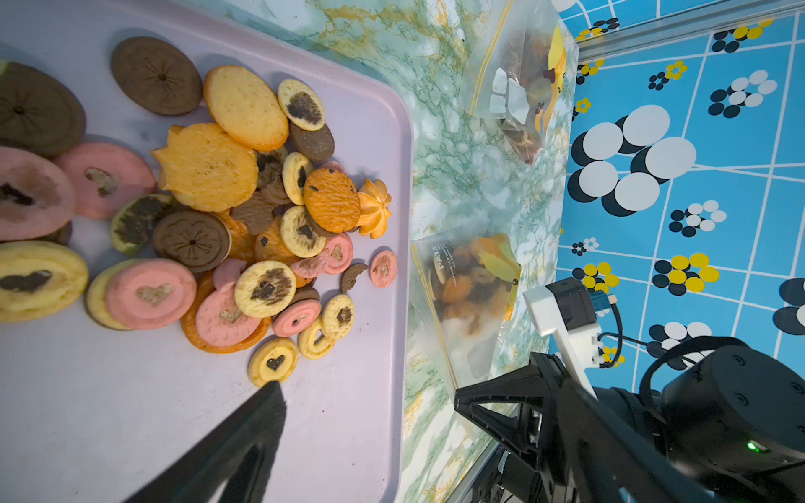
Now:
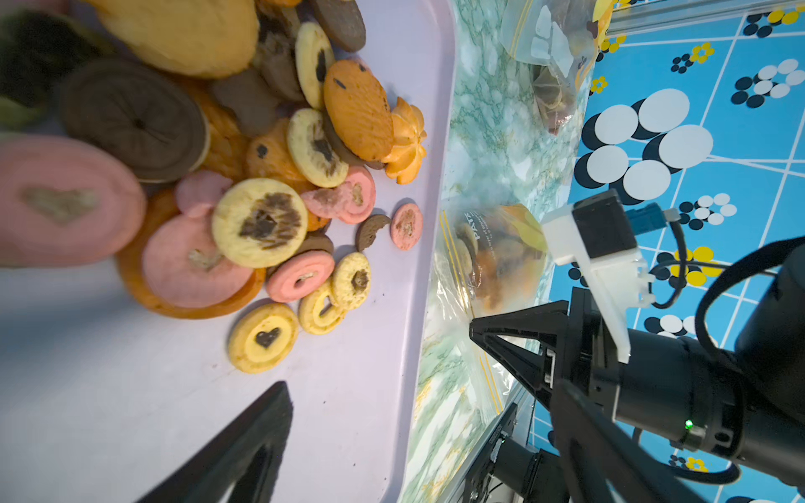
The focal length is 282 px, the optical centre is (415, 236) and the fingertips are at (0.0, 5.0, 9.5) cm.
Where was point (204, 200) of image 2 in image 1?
[229, 280]
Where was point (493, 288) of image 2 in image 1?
[472, 312]
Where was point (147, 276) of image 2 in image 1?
[198, 329]
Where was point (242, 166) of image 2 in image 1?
[253, 251]
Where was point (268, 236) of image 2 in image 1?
[270, 296]
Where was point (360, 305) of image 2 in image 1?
[346, 334]
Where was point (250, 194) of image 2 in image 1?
[257, 272]
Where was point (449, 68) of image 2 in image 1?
[407, 145]
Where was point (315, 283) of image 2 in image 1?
[307, 321]
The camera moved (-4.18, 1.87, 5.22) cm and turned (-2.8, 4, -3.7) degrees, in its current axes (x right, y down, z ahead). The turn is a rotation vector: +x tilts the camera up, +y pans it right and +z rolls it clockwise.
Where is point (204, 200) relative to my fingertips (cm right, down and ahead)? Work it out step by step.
Same point in image 1: (229, 280)
Lens distortion: small, but non-square pixels can throw off triangulation
Estimated depth ≈ 9.1 cm
Right of the camera = (x - centre x) * depth / focal length = (204 - 415) * 9.1 / 282 = -6.8 cm
Down from the camera = (y - centre y) * depth / focal length = (200 - 236) * 9.1 / 282 = -1.2 cm
From the fingertips = (right, down, depth) - fingertips = (-6.8, -1.2, 9.1) - (0.0, 5.0, 9.5) = (-6.8, -6.2, -0.4) cm
Between the fingers? no
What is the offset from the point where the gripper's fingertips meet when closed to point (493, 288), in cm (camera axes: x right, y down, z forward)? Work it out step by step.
Same point in image 1: (472, 312)
Lens distortion: small
With the camera's turn undone = (472, 312) rotated by (2.8, -4, 3.7) degrees = (447, 299)
Disparity in x = 447 - 493 = -46 px
Pixels from centre = 447 - 415 = 32 px
Depth = (focal length * move right - pixels from centre * move ahead) / disparity = (282 * (-4.18) - 32 * 5.22) / (-46) = (-1178.76 - 167.04) / (-46) = -1345.8 / (-46) = 29.3 cm
Right of the camera ≈ 8.2 cm
Down from the camera ≈ 5.1 cm
From the fingertips = (right, down, depth) - fingertips = (8.2, 5.1, 29.3) - (0.0, 5.0, 9.5) = (8.2, 0.1, 19.8) cm
Between the fingers? no
